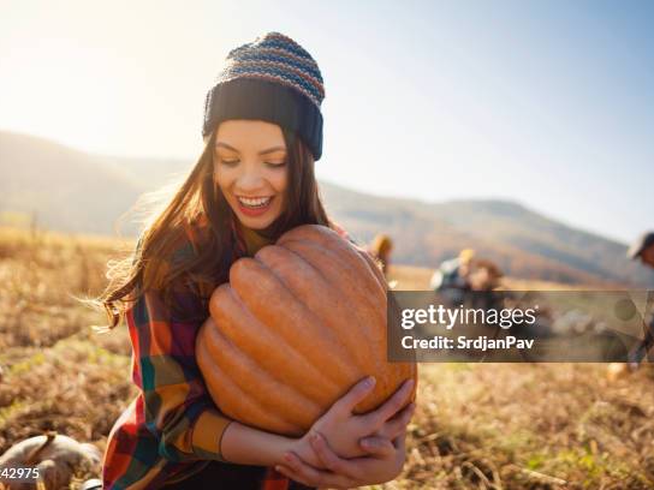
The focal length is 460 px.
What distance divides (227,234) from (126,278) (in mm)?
500

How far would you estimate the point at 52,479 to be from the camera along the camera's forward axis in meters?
2.37

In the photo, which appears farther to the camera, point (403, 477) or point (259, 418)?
point (403, 477)

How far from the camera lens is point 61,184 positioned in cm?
7561

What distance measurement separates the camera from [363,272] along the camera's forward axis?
182 cm

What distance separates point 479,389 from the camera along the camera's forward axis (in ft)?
15.0

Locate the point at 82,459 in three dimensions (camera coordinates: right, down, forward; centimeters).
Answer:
(-136, 119, 257)

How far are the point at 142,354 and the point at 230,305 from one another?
427mm

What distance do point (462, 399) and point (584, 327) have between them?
19.7 feet

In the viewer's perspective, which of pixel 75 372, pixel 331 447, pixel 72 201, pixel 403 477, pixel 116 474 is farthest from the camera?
pixel 72 201

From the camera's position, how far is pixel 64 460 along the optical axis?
97.8 inches

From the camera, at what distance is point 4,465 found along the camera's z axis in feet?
7.77

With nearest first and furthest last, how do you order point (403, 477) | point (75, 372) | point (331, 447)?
point (331, 447)
point (403, 477)
point (75, 372)

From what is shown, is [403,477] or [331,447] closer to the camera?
[331,447]

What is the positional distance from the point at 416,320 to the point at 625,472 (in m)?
2.04

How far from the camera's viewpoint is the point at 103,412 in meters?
3.31

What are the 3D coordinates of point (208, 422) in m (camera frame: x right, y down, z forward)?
(-0.45, 0.67, 1.74)

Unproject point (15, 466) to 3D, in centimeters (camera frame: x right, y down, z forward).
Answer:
(-161, 114, 237)

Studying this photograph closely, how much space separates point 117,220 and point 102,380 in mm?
1716

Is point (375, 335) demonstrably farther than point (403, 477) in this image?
No

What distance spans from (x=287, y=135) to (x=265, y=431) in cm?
124

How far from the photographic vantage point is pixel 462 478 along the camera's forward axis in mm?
2981

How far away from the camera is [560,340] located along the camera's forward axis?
7866 millimetres
